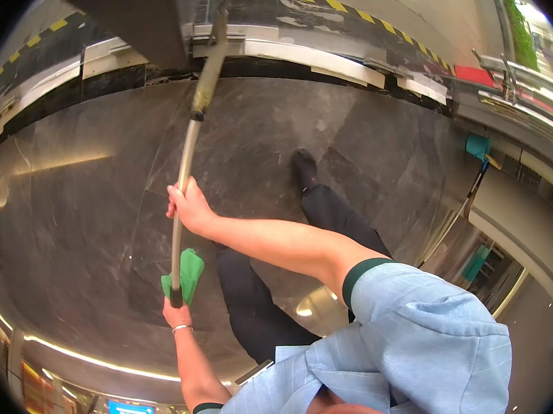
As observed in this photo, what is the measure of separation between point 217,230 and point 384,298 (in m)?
0.280

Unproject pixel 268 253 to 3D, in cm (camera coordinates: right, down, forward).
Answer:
(-1.2, 7.4, 33.5)

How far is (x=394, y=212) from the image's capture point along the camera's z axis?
4.285ft

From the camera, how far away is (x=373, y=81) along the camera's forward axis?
2.529 feet

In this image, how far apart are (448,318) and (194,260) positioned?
73.7 centimetres

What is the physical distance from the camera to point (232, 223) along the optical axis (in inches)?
13.89

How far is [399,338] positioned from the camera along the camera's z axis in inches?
5.12

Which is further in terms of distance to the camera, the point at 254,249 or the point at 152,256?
the point at 152,256

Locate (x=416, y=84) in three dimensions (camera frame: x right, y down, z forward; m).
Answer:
(0.787, -0.706, 0.863)

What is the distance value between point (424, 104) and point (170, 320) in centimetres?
162.6

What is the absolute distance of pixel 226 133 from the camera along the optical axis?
704mm

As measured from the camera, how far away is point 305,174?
87.9 centimetres

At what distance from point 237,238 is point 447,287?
1.024 ft

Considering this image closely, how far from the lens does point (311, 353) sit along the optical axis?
0.251 m

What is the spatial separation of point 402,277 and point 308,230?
15.9cm

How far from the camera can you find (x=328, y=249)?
0.288m

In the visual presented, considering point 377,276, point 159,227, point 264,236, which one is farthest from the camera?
point 159,227

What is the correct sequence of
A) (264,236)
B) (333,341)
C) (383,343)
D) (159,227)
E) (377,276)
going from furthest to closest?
(159,227) → (264,236) → (333,341) → (377,276) → (383,343)

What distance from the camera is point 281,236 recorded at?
321 millimetres

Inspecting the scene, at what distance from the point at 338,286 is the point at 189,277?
1.794 feet

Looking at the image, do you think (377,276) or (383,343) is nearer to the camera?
(383,343)

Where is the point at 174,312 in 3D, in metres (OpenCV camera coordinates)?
(-0.293, 0.299, 0.499)
